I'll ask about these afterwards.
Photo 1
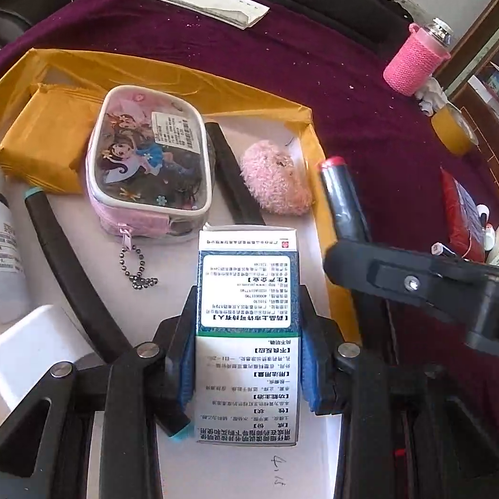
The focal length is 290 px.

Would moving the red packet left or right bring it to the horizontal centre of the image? left
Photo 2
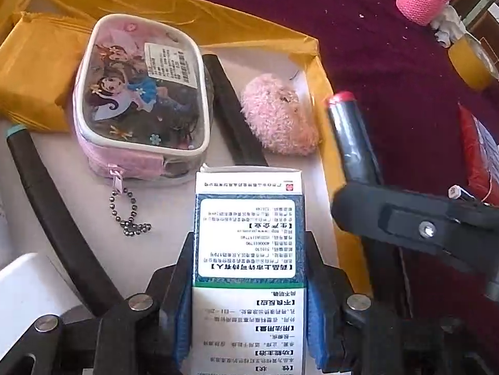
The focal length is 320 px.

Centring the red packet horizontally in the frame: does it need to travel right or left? left
